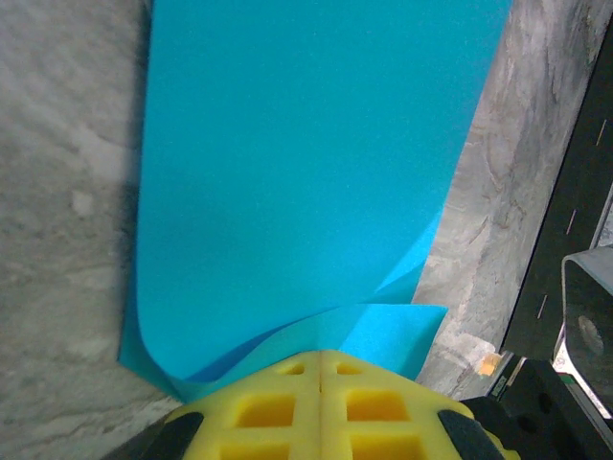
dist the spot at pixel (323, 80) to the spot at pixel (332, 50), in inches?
Roughly 0.2 in.

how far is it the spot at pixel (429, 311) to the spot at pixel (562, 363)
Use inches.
11.4 in or so.

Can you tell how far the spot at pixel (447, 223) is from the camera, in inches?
5.7 in.

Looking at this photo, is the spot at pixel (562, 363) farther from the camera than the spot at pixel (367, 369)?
yep

